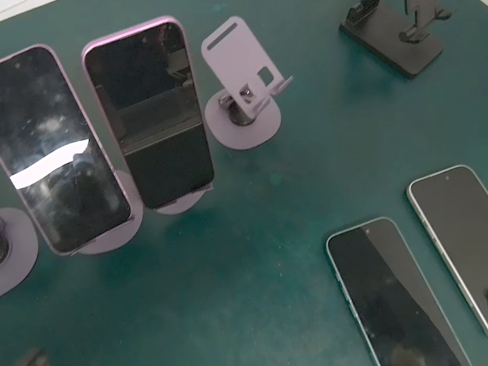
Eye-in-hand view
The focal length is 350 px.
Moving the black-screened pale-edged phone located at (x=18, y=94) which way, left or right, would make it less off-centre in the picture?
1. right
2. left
1

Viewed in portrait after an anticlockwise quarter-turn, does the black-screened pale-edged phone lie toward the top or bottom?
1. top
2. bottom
2

